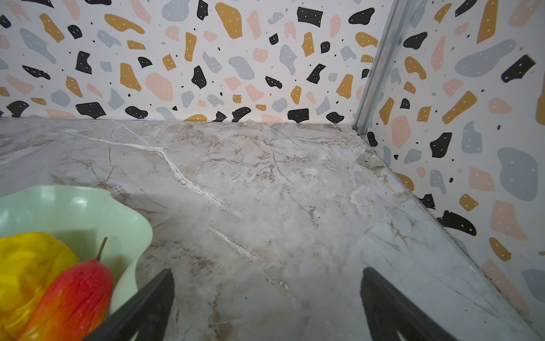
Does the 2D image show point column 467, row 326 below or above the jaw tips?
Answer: below
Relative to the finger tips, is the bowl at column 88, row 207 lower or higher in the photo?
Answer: higher
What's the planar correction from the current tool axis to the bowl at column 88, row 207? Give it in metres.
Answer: left: 0.162 metres, then down: 0.021 metres
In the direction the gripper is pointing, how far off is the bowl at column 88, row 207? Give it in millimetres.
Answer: 81 millimetres
